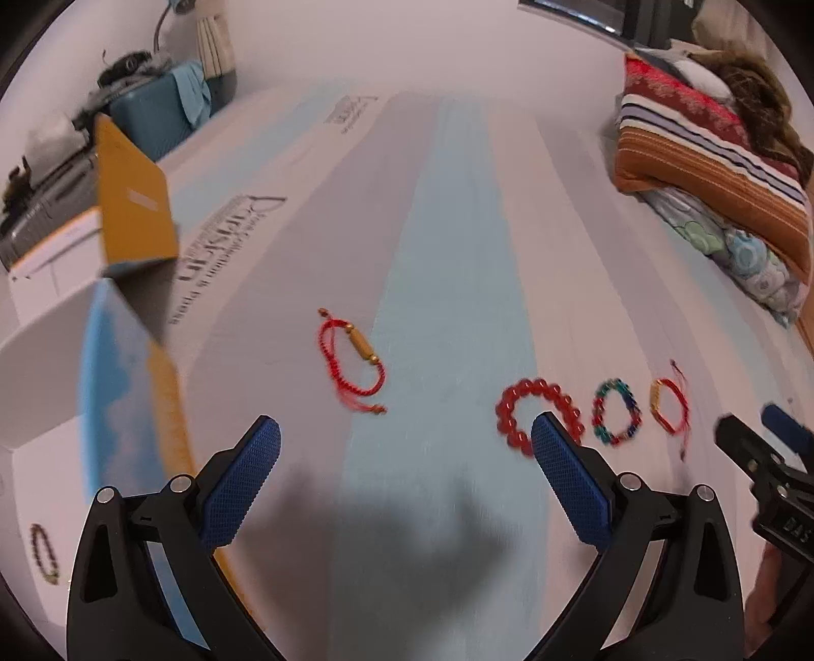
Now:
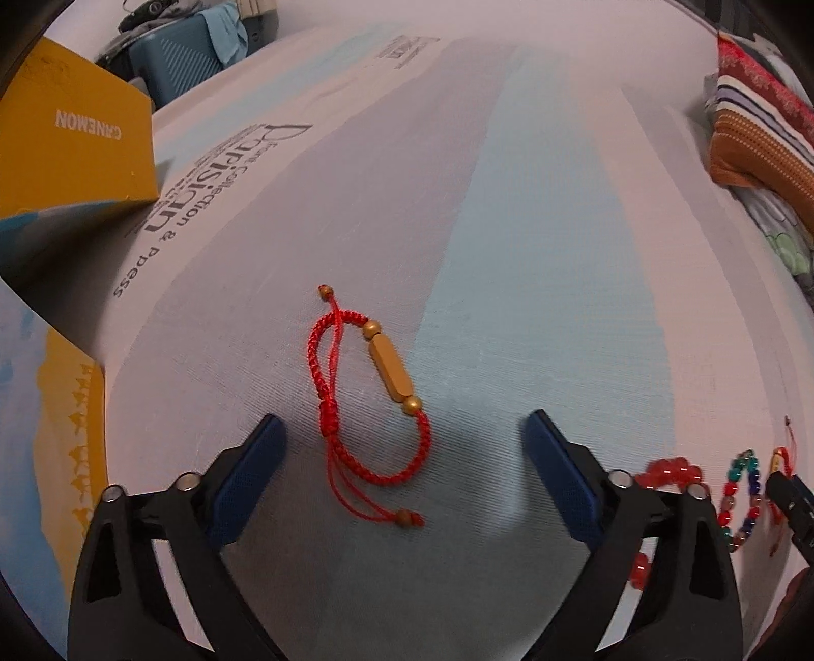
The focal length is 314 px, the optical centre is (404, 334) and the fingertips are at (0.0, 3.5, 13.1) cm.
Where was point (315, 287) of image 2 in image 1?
[316, 310]
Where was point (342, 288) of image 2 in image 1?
[330, 309]
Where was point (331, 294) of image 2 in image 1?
[326, 312]
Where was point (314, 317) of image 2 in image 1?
[318, 325]
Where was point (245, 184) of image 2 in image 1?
[251, 247]
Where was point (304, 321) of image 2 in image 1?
[313, 328]
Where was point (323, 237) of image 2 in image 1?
[313, 281]
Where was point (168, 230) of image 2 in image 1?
[200, 279]
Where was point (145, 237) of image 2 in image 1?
[181, 284]
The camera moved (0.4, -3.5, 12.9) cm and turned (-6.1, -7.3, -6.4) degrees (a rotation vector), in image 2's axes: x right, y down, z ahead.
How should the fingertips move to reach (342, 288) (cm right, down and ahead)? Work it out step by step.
Same point in image 1: (330, 309)
Lens distortion: small
With the camera's turn undone = (330, 309) rotated by (6.1, 7.3, 6.4) degrees = (375, 270)
Shift in x = 375 - 342 = 33 px
Pixels from centre = 375 - 404 = -29 px
Depth = (focal length × move right - pixels from centre × move ahead) / shift = (314 × 0.4 - (-29) × 12.9) / 33 = (125.6 - (-374.1)) / 33 = 499.7 / 33 = 15.1 cm
Right of the camera = (x - centre x) × depth / focal length = (342 - 404) × 15.1 / 314 = -3.0 cm
Down from the camera = (y - centre y) × depth / focal length = (288 - 334) × 15.1 / 314 = -2.2 cm
From the fingertips = (right, down, depth) - fingertips = (-3.0, -2.2, 15.1) - (0.0, 3.5, 13.1) = (-3.0, -5.7, 2.0) cm
Would closing now pinch that exact spot? no
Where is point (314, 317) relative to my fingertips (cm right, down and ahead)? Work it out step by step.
Same point in image 1: (318, 325)
Lens distortion: small
With the camera's turn undone = (318, 325) rotated by (6.1, 7.3, 6.4) degrees = (362, 285)
Shift in x = 362 - 314 = 48 px
Pixels from centre = 362 - 404 = -42 px
Depth = (focal length × move right - pixels from centre × move ahead) / shift = (314 × 0.4 - (-42) × 12.9) / 48 = (125.6 - (-541.8)) / 48 = 667.4 / 48 = 13.9 cm
Right of the camera = (x - centre x) × depth / focal length = (314 - 404) × 13.9 / 314 = -4.0 cm
Down from the camera = (y - centre y) × depth / focal length = (317 - 334) × 13.9 / 314 = -0.8 cm
From the fingertips = (right, down, depth) - fingertips = (-4.0, -0.8, 13.9) - (0.0, 3.5, 13.1) = (-4.0, -4.3, 0.8) cm
Would closing now pinch that exact spot? no
